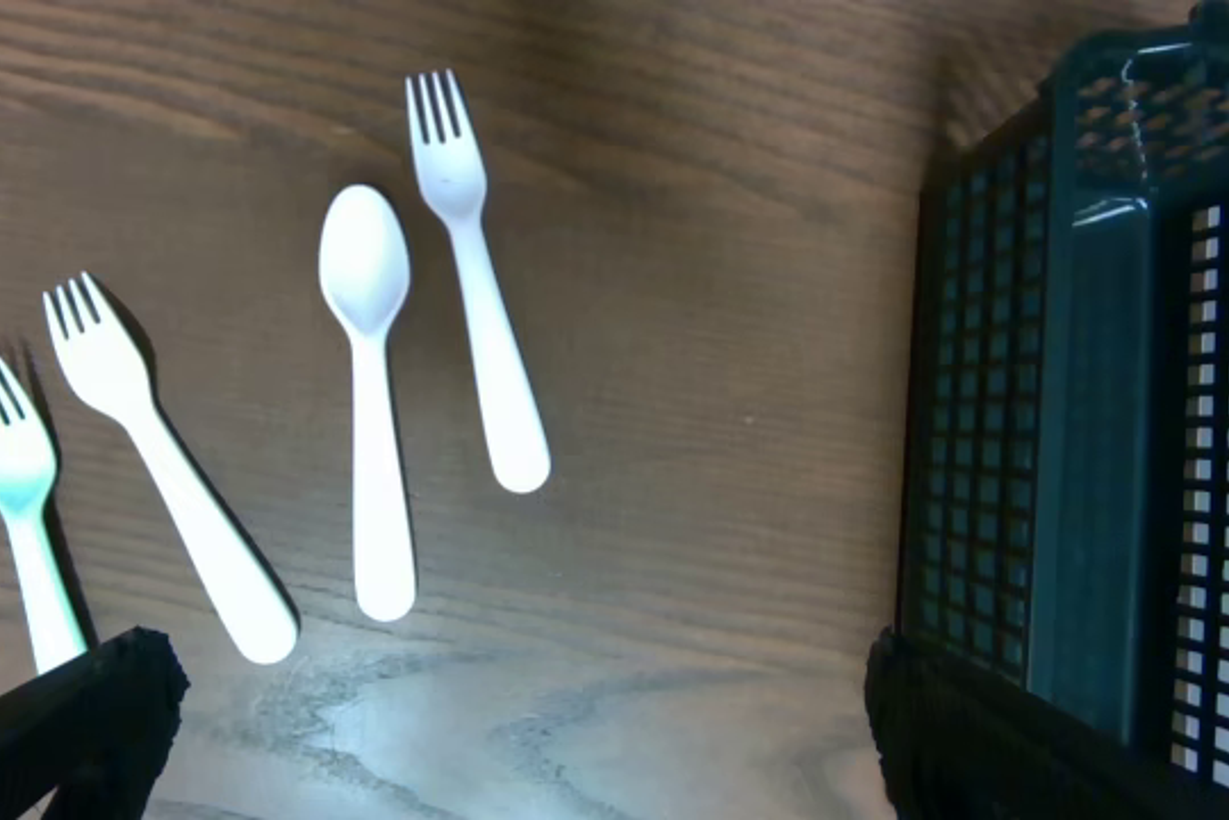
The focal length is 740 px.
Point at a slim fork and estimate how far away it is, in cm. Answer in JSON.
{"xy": [442, 135], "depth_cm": 28.2}
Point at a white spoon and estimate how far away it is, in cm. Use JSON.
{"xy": [360, 251], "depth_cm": 27.4}
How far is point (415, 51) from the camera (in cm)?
28.6
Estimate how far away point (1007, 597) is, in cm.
22.7
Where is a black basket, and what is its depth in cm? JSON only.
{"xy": [1109, 306], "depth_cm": 30.1}
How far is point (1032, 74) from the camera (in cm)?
30.7
